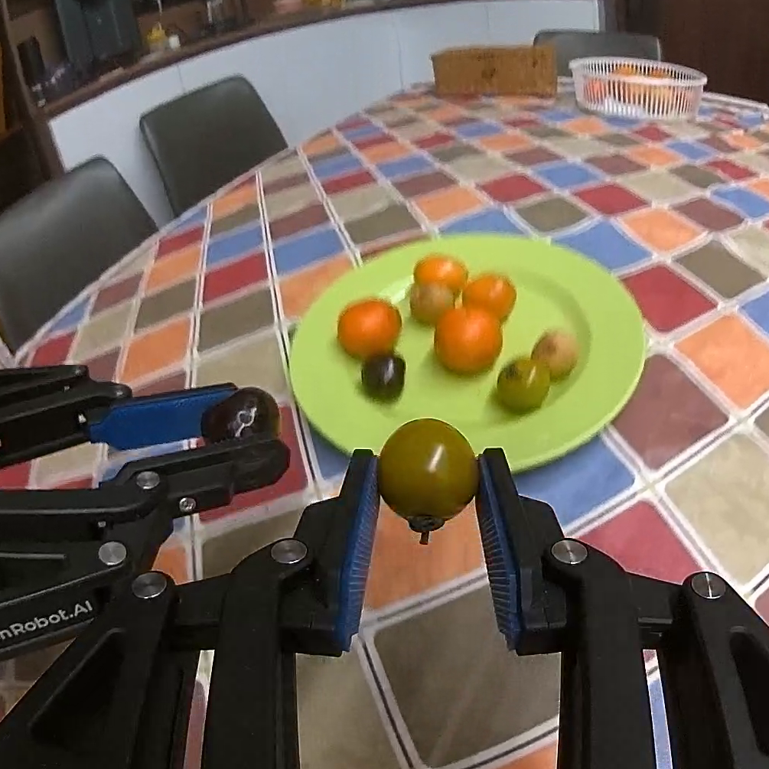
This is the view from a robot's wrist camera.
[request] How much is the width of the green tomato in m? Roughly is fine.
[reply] That'd be about 0.03 m.
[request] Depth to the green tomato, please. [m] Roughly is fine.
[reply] About 0.11 m.
